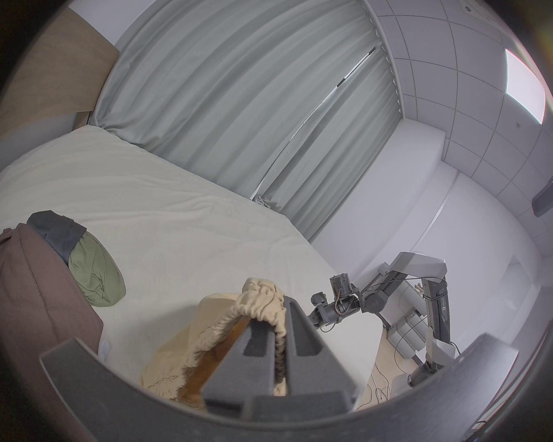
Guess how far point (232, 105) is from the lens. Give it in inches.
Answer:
approx. 33.7 inches
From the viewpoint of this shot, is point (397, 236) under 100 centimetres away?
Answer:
nope
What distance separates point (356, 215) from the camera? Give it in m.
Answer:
approx. 2.049 metres
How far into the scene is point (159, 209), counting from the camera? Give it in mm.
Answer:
approx. 445 millimetres
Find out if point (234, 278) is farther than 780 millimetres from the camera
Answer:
nope
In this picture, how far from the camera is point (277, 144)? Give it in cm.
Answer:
approx. 120.6 centimetres
